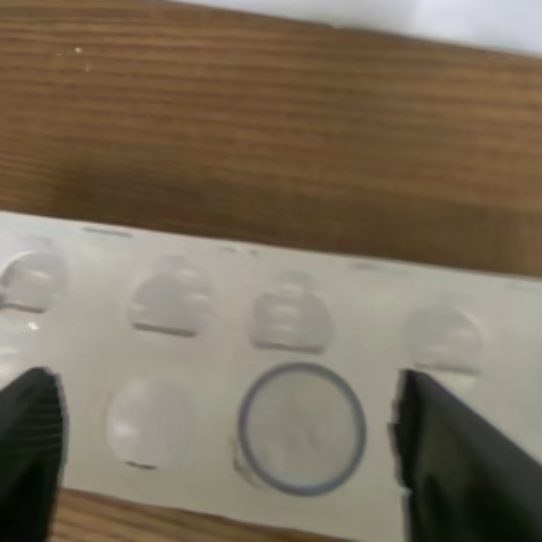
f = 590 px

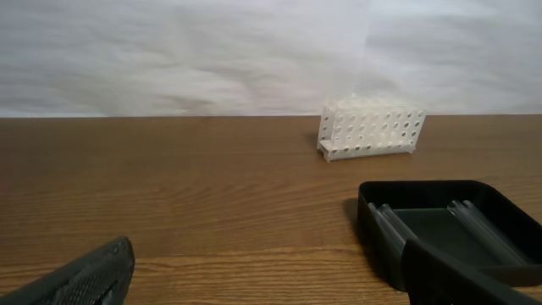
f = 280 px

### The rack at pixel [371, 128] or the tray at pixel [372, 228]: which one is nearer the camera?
The tray

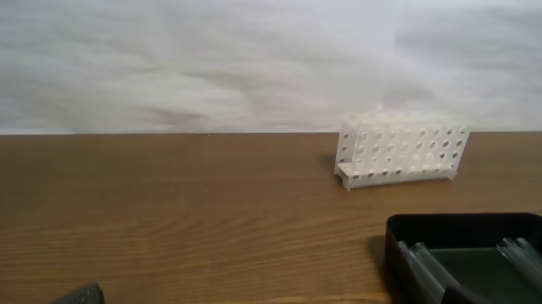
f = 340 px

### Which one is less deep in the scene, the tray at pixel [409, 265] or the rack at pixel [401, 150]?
The tray

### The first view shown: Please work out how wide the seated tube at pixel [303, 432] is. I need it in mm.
25 mm

